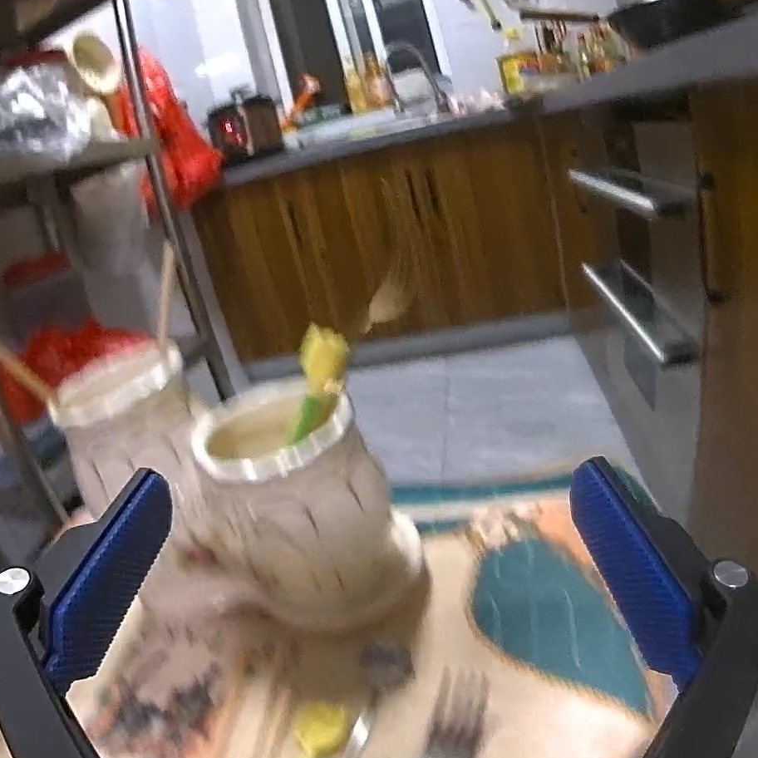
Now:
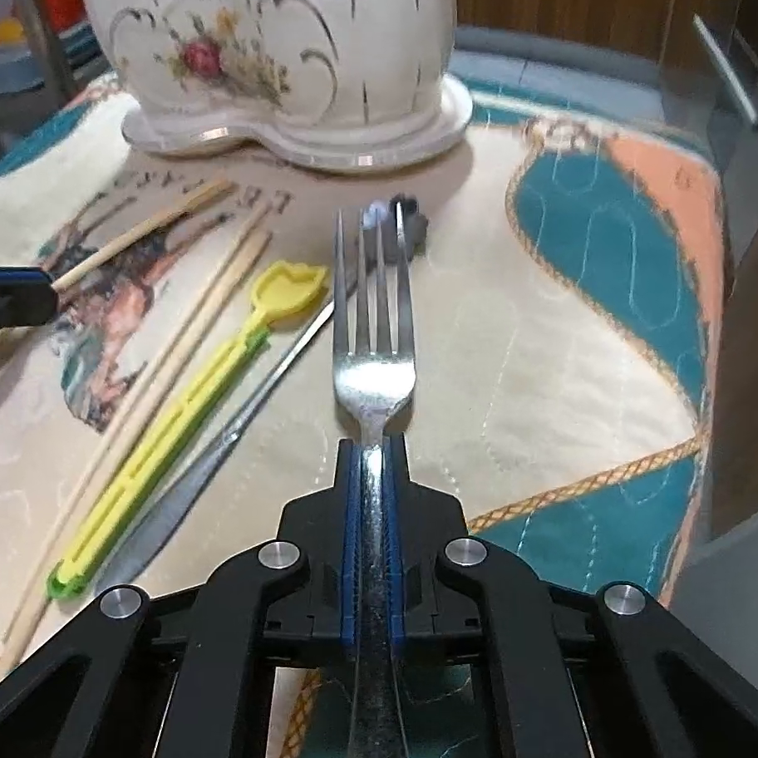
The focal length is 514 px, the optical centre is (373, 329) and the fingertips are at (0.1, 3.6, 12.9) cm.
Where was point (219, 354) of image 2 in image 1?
out of view
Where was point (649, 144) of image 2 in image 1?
[569, 505]
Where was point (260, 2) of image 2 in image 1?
[240, 525]
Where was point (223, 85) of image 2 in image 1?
[221, 571]
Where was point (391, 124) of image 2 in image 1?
[363, 589]
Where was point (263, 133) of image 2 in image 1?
[264, 604]
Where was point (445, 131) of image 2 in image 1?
[406, 579]
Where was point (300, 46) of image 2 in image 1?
[280, 556]
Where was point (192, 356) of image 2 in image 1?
out of view
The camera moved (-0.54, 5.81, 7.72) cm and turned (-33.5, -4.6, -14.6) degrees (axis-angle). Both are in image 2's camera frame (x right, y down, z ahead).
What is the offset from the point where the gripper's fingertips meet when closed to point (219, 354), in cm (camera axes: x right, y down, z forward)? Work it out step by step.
Match in image 1: out of view, so can't triangulate
Estimated depth ≈ 15.8 cm
Right of the camera ≈ -4.9 cm
Down from the camera ≈ 0.8 cm
Offset = (right, down, depth) − fingertips = (-4.9, 0.8, 15.8) − (0.1, 3.6, 12.9) = (-5.0, -2.8, 2.9) cm
Between the fingers? no
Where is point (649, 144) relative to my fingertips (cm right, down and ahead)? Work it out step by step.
Match in image 1: (569, 505)
Lens distortion: too large to triangulate
Estimated depth ≈ 22.3 cm
Right of the camera ≈ 14.1 cm
Down from the camera ≈ -9.5 cm
Offset = (right, down, depth) − fingertips = (14.1, -9.5, 22.3) − (0.1, 3.6, 12.9) = (14.0, -13.1, 9.4) cm
Between the fingers? no
